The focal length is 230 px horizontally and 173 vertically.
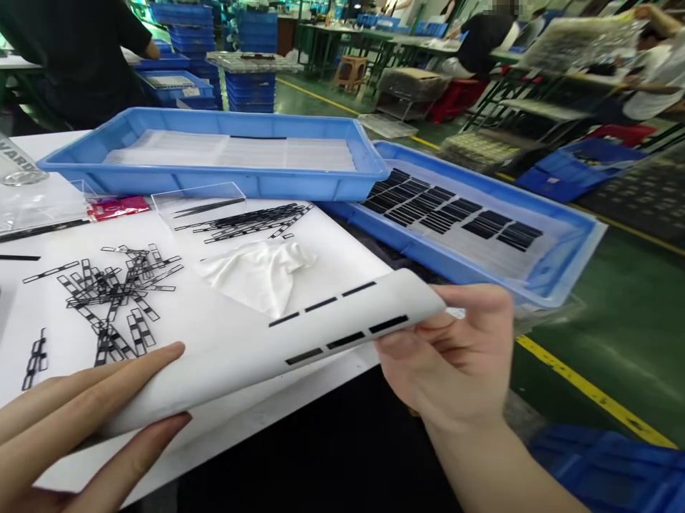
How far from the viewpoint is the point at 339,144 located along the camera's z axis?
1.944ft

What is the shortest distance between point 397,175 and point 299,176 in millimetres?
426

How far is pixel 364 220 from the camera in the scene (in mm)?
485

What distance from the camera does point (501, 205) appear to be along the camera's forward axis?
66.6cm

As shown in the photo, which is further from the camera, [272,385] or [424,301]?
[272,385]

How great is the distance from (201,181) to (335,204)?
27.2 cm

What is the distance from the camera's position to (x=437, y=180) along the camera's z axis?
0.702 meters

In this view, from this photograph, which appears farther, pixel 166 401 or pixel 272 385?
pixel 272 385

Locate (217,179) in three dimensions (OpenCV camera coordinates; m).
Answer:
(-0.204, -0.170, 0.336)

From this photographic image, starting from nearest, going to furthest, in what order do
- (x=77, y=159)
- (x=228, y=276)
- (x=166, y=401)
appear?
(x=166, y=401)
(x=228, y=276)
(x=77, y=159)

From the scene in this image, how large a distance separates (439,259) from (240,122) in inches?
23.99

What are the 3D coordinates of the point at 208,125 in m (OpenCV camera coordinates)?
(-0.333, -0.440, 0.506)

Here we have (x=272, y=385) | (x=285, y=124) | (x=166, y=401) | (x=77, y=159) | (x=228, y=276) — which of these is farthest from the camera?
(x=285, y=124)

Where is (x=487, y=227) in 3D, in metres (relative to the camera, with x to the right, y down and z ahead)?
(0.318, -0.090, 0.624)

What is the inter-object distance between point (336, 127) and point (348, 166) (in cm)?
18.1

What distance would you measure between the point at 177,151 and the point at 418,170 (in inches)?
24.72

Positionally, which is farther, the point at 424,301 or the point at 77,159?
the point at 77,159

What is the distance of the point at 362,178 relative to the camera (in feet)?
1.262

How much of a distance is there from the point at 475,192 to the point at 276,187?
1.749 feet

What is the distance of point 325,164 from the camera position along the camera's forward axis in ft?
1.684

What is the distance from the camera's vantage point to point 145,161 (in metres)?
0.377

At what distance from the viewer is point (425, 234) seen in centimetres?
55.5

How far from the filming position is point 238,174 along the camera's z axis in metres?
0.339
